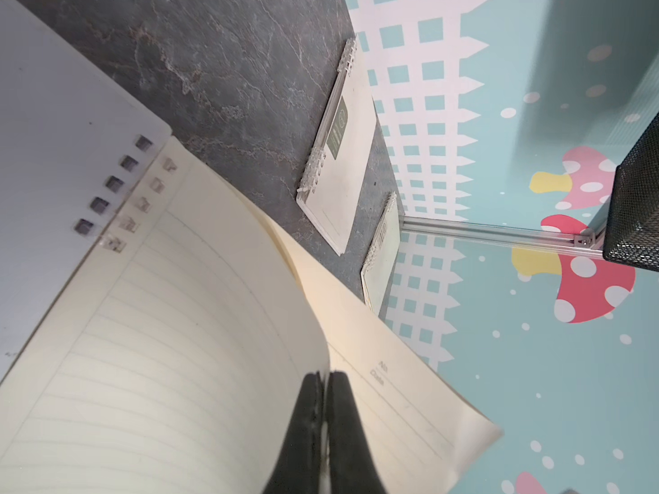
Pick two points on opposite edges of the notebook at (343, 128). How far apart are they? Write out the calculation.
Physical size ≈ 21.3 cm
Edges: (319, 231), (361, 56)
Apparent size = √((361 - 319)² + (231 - 56)²) = 180 px
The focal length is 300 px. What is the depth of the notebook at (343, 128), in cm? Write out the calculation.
Depth = focal length × physical size / apparent size = 300 × 21.3 / 180 = 35.5 cm
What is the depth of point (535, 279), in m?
0.72
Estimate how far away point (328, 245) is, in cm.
38.5
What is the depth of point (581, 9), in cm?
32.7
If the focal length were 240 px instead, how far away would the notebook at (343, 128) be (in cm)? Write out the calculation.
Depth = focal length × physical size / apparent size = 240 × 21.3 / 180 = 28.4 cm
